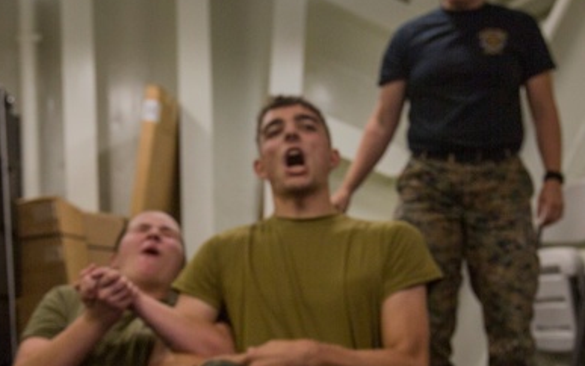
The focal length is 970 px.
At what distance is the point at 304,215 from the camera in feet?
6.68

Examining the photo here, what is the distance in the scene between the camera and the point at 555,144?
2.75 meters

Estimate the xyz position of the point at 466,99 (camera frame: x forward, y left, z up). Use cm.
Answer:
(267, -47, 23)

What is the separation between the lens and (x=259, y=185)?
5904 mm

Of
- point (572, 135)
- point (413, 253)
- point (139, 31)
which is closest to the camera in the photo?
point (413, 253)

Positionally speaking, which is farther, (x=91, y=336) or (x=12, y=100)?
(x=12, y=100)

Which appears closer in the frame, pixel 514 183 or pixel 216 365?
pixel 216 365

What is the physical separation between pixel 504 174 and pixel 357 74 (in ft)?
10.6

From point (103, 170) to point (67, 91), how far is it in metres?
0.52

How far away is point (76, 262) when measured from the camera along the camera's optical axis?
503 centimetres

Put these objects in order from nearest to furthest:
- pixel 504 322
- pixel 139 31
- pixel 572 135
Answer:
1. pixel 504 322
2. pixel 572 135
3. pixel 139 31

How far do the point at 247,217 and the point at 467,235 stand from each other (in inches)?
131

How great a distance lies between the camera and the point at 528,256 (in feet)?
8.52

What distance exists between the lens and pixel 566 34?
4.61 meters

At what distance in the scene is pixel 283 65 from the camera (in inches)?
219

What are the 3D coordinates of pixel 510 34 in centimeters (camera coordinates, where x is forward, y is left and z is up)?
(272, -60, 41)

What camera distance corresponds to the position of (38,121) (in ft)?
19.3

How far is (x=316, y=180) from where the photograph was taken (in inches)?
80.2

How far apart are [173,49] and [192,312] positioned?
14.1ft

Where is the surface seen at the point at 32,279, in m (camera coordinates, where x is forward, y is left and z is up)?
(5.02, 1.36, -0.50)

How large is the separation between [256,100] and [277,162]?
3.96 metres

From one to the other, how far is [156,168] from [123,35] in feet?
3.46
